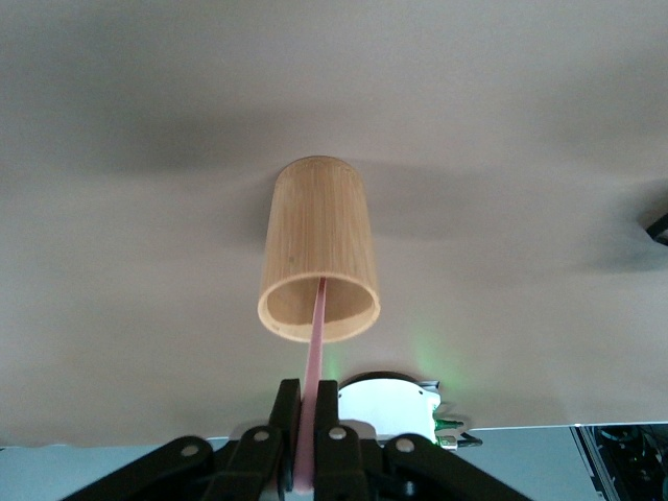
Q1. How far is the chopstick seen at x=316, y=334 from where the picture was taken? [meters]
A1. roughly 0.200 meters

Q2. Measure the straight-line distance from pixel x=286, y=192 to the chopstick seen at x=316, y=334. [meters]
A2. roughly 0.139 meters

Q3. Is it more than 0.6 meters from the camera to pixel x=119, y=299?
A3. no

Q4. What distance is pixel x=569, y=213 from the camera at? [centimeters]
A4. roughly 36.5 centimeters

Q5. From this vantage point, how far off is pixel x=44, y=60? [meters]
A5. roughly 0.259 meters

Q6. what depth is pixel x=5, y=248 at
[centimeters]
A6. roughly 38.7 centimeters

